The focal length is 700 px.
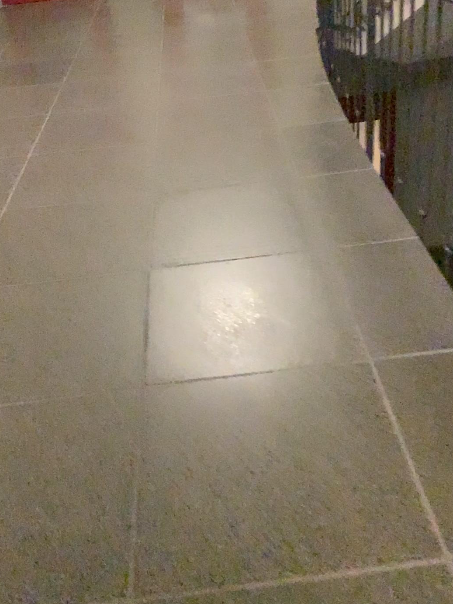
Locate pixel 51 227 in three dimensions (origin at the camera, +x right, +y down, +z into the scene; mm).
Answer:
(-759, -323, 3015)

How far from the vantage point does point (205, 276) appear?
2567mm

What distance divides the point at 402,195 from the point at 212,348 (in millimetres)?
1151

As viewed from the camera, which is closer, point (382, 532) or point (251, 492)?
point (382, 532)

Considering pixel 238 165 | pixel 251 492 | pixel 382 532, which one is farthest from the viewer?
pixel 238 165

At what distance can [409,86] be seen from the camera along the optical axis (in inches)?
104

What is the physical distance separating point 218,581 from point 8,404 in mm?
880

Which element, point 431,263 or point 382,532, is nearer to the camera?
point 382,532

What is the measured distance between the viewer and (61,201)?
10.6 feet

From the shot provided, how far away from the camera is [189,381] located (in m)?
2.10

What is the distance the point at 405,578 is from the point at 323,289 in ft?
3.64

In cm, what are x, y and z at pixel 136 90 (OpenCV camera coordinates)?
(-60, -142, 458)

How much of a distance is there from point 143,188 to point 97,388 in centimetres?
140

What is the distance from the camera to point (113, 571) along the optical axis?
1.60 metres

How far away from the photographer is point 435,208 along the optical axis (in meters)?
2.46

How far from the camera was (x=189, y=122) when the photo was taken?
397cm

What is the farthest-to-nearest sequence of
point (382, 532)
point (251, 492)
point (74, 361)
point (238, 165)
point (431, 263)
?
point (238, 165)
point (431, 263)
point (74, 361)
point (251, 492)
point (382, 532)

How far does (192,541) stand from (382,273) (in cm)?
122

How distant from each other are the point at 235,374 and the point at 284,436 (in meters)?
0.30

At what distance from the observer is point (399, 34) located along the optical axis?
2.62 m

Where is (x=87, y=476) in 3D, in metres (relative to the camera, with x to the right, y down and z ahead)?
(-0.36, 0.45, 1.84)

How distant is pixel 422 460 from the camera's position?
1771 millimetres
